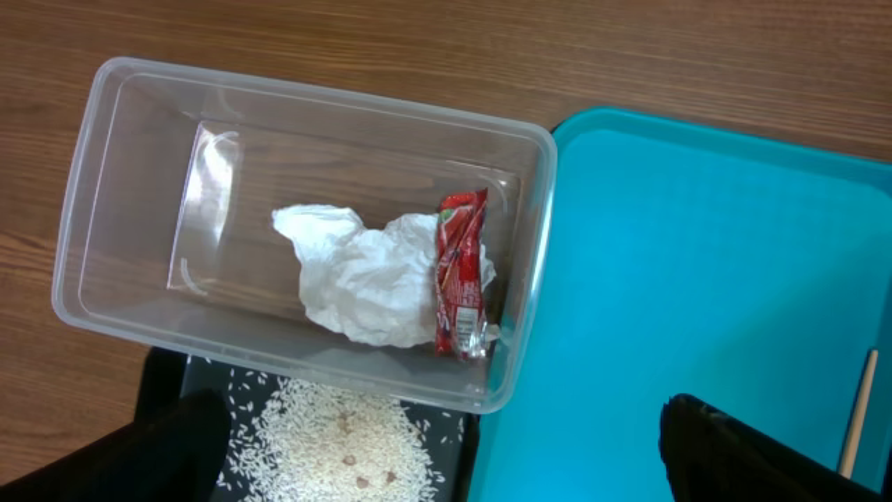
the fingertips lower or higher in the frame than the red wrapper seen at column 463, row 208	lower
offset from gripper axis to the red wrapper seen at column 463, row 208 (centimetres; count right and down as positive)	[+1.2, +5.6]
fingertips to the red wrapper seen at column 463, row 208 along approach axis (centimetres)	26.7
